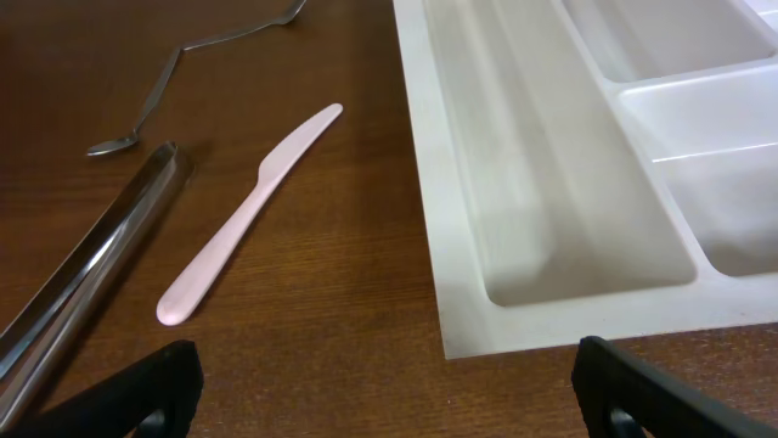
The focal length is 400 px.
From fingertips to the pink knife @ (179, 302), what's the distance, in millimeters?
167 mm.
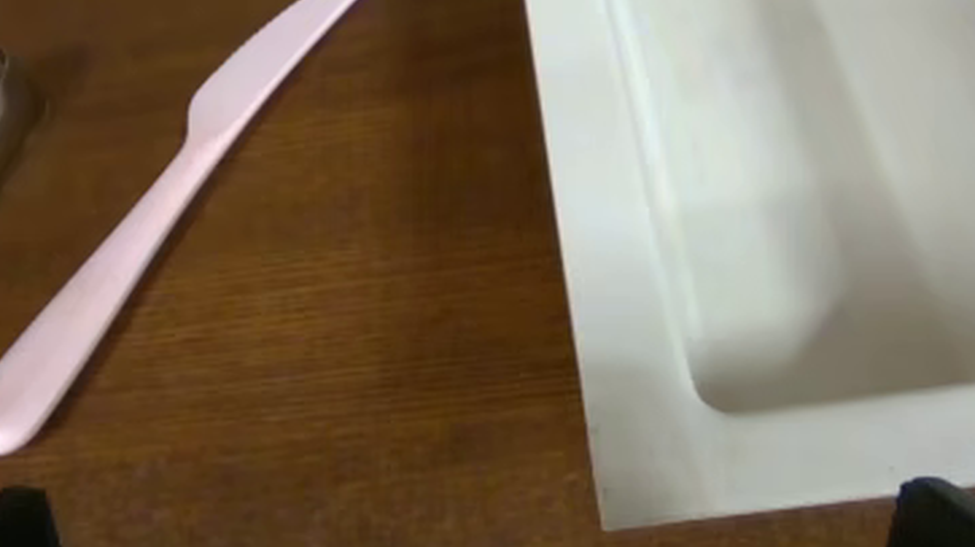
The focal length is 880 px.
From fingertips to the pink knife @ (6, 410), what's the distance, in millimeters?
167 mm.
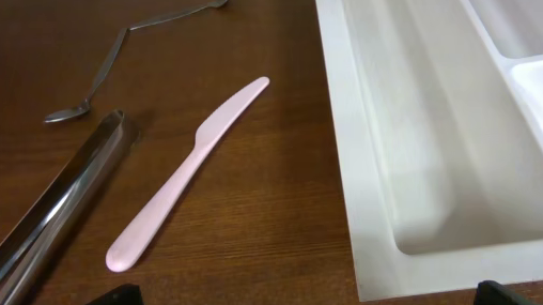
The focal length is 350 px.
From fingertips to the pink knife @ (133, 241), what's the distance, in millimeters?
166 mm.
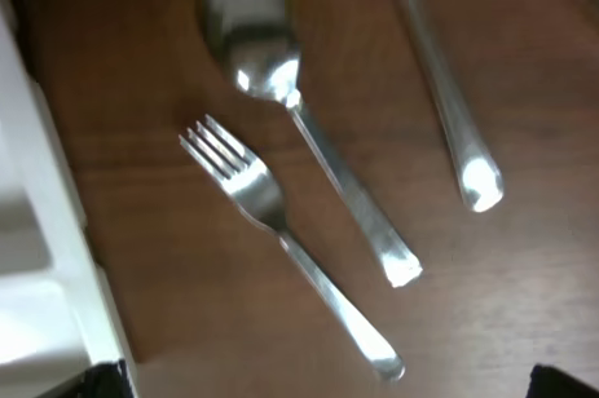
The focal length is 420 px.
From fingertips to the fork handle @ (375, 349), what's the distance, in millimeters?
180 mm.
